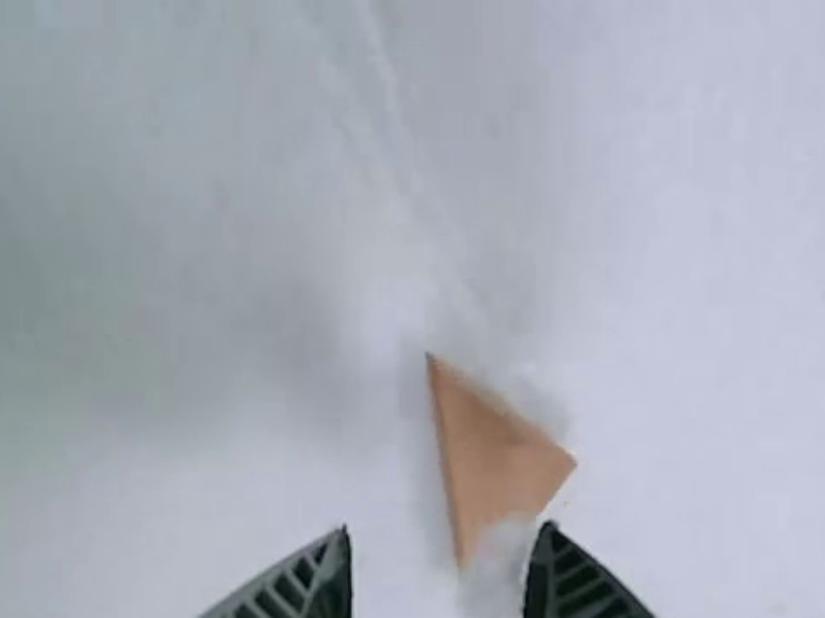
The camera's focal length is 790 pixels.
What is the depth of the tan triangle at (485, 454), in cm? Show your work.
Real size ≈ 2.1 cm
Endpoints: (442, 461), (554, 444)
Size in pixels = √((554 - 442)² + (461 - 444)²) = 113 px
Distance = focal length × real size / size in pixels = 790 × 2.1 / 113 = 14.7 cm
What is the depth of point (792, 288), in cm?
13.7
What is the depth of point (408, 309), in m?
0.13
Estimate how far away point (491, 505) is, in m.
0.14
